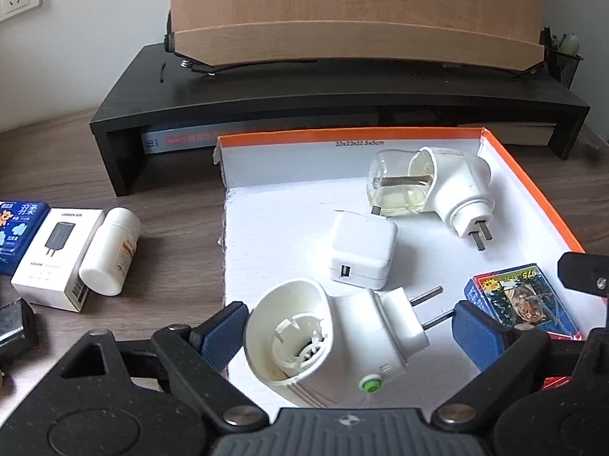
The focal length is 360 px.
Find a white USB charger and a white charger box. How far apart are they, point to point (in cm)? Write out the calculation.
White USB charger: pixel (361, 254), depth ≈ 21.3 cm
White charger box: pixel (56, 257), depth ≈ 18.7 cm
Gap in the image plane ≈ 20.6 cm
Depth gap = 21.3 - 18.7 = 2.6 cm
Total distance = √(gap in the image plane² + depth gap²) = √(20.6² + 2.6²) = 20.8 cm
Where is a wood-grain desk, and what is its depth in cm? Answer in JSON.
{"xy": [178, 228], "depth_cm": 25.2}
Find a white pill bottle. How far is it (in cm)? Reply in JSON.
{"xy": [110, 252], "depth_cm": 19.5}
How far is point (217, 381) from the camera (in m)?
0.07
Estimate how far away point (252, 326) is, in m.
0.13
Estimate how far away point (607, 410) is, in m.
0.05
